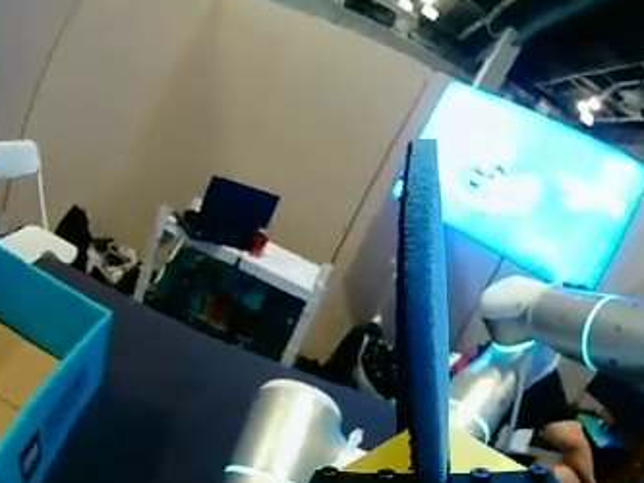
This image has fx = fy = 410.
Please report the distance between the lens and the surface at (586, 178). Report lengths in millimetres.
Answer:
Around 1350 millimetres.
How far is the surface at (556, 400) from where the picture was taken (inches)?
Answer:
37.9 inches from the camera.
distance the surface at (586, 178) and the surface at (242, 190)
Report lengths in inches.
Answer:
Somewhere around 53.8 inches.
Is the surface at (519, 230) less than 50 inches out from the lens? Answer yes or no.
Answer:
No.
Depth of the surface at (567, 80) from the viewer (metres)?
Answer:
Depth: 5.464 metres.
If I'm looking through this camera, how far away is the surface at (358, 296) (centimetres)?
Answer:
219.0 centimetres or so.
